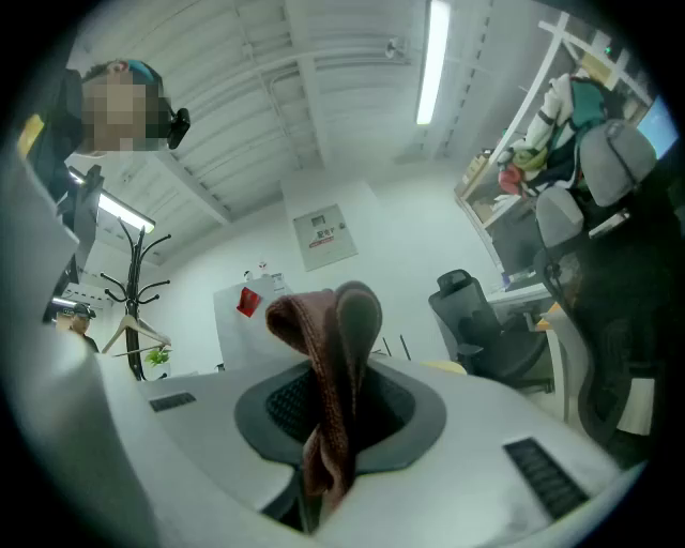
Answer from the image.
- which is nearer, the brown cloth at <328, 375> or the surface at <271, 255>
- The brown cloth at <328, 375>.
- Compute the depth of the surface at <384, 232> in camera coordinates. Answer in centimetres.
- About 137.1 cm.
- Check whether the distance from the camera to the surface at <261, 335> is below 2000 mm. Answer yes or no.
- Yes.
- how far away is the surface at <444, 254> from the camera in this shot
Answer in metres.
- About 1.495 m.
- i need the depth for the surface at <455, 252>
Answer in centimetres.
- About 149.5 cm.
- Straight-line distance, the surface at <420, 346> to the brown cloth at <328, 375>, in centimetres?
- About 128.0 cm.
